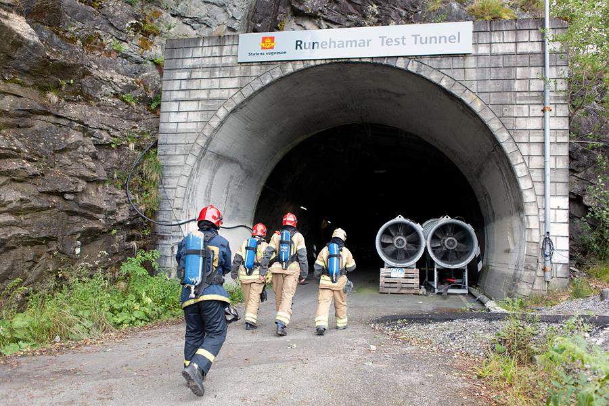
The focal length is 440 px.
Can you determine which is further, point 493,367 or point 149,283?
point 149,283

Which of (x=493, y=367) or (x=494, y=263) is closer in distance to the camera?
(x=493, y=367)

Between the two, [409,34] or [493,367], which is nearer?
[493,367]

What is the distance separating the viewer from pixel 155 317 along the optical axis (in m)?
7.55

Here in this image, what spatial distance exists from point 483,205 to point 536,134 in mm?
3242

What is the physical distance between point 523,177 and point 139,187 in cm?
804

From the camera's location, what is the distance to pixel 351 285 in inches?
257

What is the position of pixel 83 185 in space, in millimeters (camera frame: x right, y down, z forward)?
(-4035, -315, 7949)

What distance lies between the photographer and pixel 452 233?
11781 millimetres

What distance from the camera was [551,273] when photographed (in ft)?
27.3

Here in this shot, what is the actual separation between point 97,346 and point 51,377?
139 cm

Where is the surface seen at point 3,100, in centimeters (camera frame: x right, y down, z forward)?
(-493, -168, 712)

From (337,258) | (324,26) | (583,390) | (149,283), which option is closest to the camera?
(583,390)

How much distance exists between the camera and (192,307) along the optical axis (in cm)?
409

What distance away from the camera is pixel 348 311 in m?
8.62

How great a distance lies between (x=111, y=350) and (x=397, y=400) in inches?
151

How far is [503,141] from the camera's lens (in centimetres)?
881

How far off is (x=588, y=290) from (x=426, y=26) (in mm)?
6039

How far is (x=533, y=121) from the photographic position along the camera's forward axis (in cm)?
883

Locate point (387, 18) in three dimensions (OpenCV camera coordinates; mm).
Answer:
(2386, -5308, 12531)

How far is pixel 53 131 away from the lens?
25.3 ft

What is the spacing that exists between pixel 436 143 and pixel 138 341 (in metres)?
9.44

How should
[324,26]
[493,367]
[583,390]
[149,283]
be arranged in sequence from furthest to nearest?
[324,26] > [149,283] > [493,367] > [583,390]
